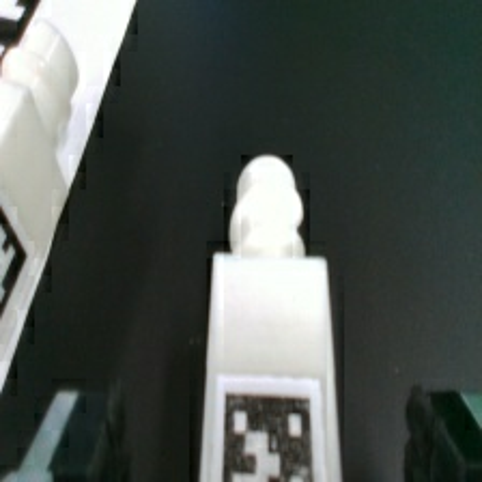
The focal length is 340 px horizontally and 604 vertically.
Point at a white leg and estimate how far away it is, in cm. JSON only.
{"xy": [270, 302], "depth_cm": 8.4}
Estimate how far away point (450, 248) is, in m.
0.130
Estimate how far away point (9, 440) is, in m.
0.105
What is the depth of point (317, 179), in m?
0.141
